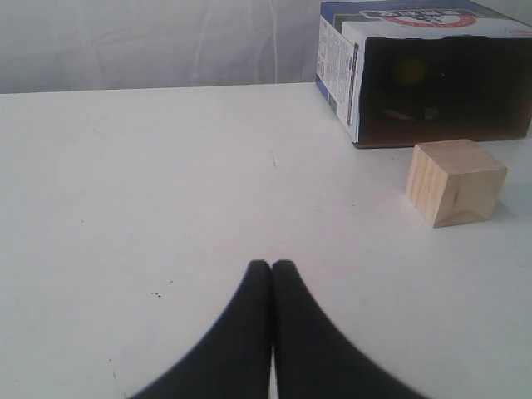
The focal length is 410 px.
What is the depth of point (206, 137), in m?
0.527
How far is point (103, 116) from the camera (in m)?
0.576
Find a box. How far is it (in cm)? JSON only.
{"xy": [432, 133], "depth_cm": 52.3}
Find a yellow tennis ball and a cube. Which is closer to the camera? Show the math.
Yellow tennis ball: pixel (411, 71), depth ≈ 45.5 cm
Cube: pixel (455, 180), depth ≈ 35.7 cm
Compare the depths: 35.7 < 45.5
Closer: cube
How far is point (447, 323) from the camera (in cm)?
29.2
